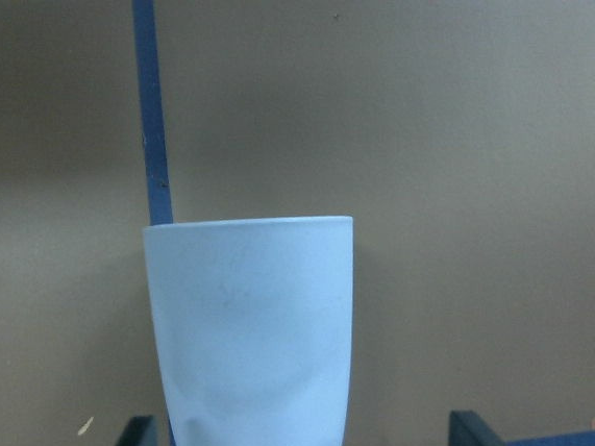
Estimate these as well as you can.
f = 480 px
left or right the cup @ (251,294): Left.
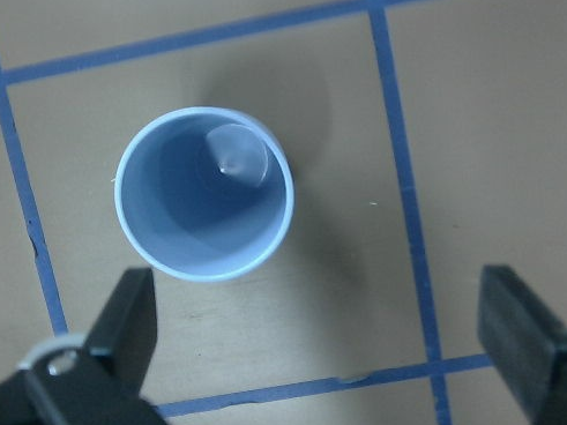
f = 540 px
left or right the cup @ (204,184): Left.
